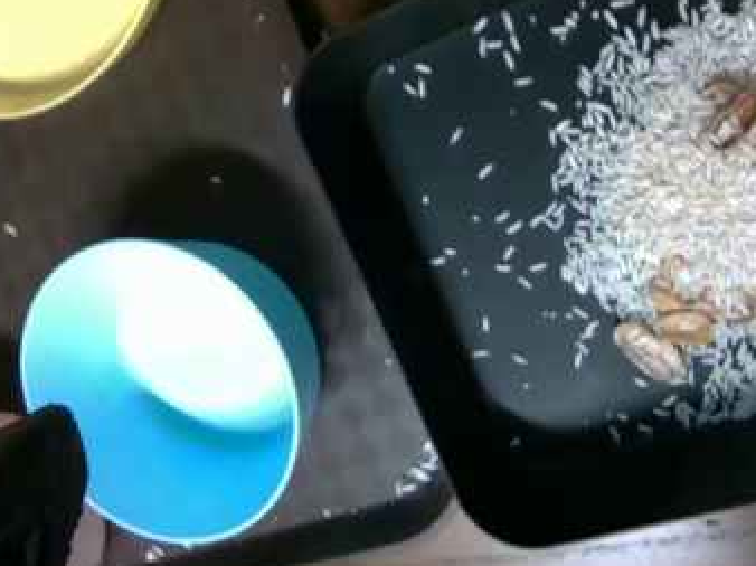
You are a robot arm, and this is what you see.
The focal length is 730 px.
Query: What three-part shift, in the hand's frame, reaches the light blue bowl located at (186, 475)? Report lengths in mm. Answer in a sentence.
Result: The move is 104 millimeters to the left, 158 millimeters down and 158 millimeters forward.
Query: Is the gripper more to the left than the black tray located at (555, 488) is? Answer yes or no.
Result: Yes.
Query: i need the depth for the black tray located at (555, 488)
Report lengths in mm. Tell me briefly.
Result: I'd estimate 274 millimeters.
